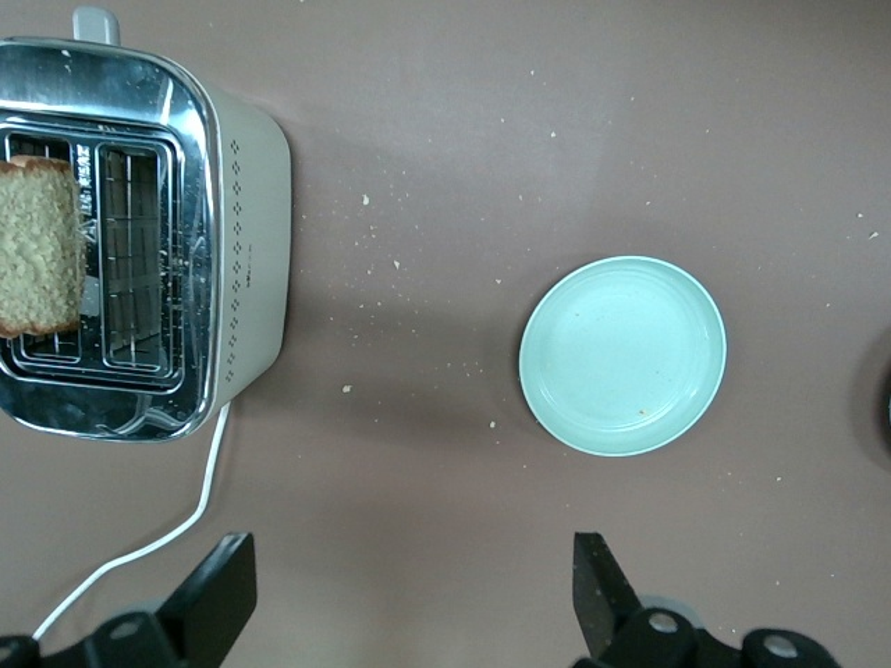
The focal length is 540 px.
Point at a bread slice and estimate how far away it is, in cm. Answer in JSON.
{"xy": [42, 240], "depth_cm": 32.2}
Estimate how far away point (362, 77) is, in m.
0.476
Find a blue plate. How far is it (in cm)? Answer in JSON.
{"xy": [623, 348], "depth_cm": 52.9}
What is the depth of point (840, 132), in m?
0.488
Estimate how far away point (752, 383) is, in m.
0.543
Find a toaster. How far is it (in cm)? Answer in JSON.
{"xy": [181, 167], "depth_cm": 31.9}
